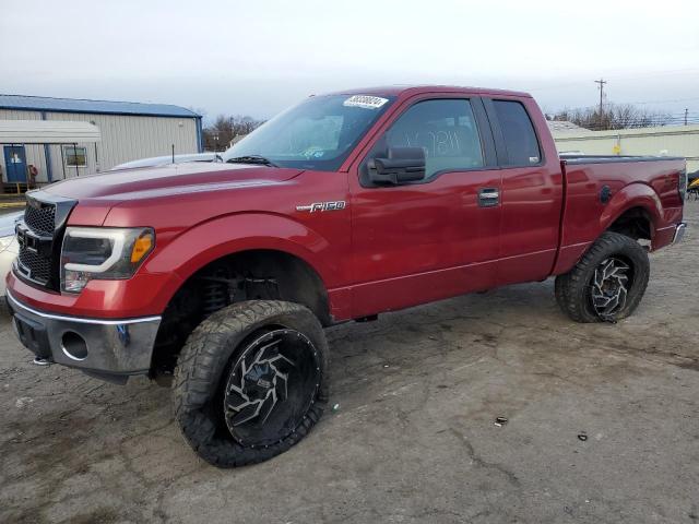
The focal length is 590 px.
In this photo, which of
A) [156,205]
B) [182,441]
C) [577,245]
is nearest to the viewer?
[156,205]

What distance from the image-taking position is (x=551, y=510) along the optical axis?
2588 mm

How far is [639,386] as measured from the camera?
12.8ft

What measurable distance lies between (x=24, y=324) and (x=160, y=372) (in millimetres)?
697

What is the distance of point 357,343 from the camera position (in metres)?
4.94

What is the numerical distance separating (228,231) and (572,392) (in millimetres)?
2463

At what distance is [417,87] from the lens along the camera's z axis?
397 cm

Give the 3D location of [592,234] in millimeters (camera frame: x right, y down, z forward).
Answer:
(2013, -231, 4891)

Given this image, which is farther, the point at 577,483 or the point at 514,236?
the point at 514,236

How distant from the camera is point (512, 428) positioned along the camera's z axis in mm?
3352

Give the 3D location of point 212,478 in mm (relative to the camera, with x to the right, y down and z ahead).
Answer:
(-678, 1072, 2920)

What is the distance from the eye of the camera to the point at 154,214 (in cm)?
268

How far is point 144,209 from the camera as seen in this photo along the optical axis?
2670 mm

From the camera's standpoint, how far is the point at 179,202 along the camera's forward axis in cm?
278

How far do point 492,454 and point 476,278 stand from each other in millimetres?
1409

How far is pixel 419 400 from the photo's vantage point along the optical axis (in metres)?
3.75

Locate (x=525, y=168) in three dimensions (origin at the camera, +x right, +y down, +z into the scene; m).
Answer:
(1.30, -0.69, 4.36)

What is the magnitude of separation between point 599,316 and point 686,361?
0.97 meters

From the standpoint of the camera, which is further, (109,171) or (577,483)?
(109,171)

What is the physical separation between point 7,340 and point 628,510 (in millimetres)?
4924

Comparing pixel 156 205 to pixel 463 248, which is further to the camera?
pixel 463 248

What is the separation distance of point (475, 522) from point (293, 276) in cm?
166

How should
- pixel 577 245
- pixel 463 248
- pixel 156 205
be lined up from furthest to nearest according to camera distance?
pixel 577 245 > pixel 463 248 > pixel 156 205
